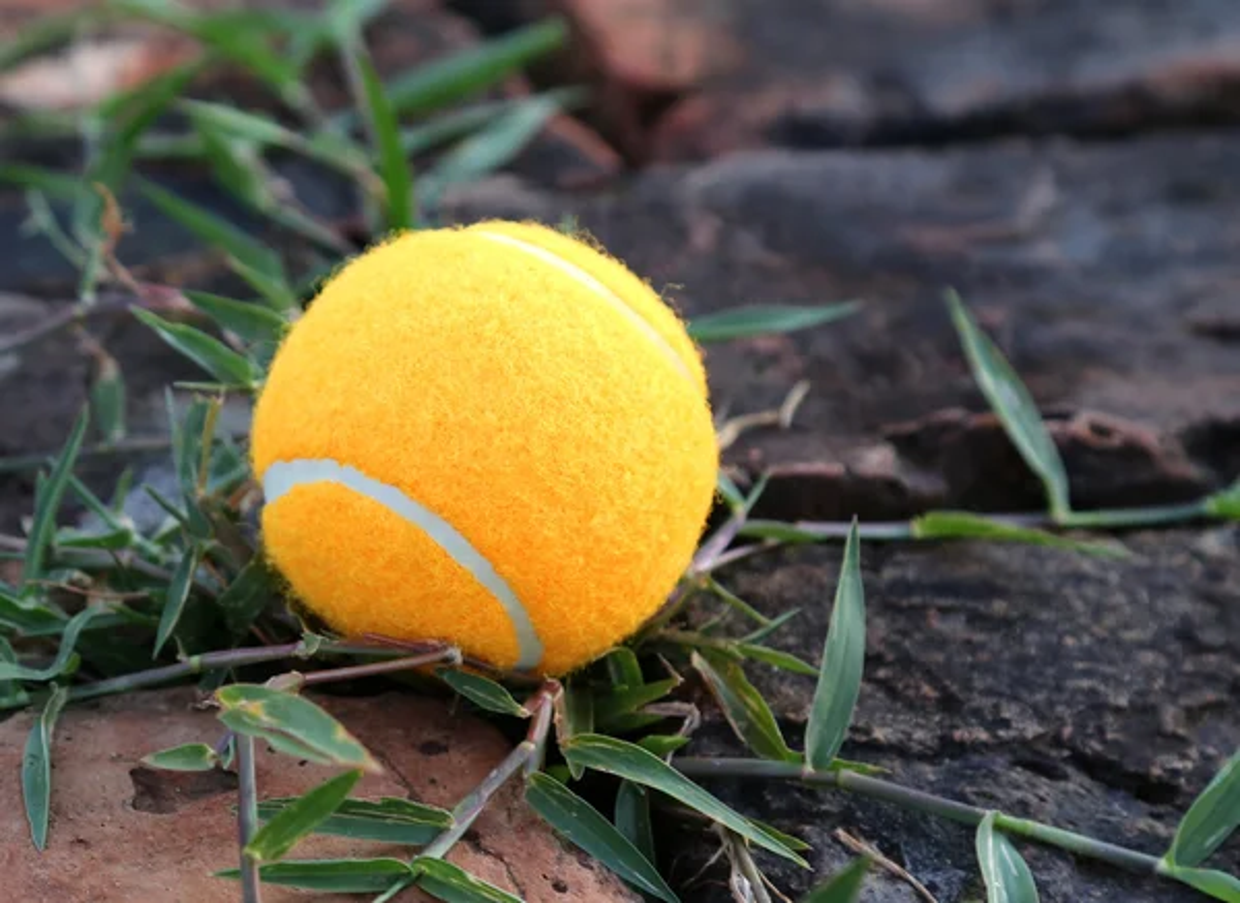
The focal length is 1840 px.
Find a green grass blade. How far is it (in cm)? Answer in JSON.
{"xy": [840, 662], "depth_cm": 27.6}
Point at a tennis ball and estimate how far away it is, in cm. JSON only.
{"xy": [484, 449], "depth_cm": 25.6}
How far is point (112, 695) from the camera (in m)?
0.285
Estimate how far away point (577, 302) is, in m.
0.266
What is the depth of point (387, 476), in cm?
25.6
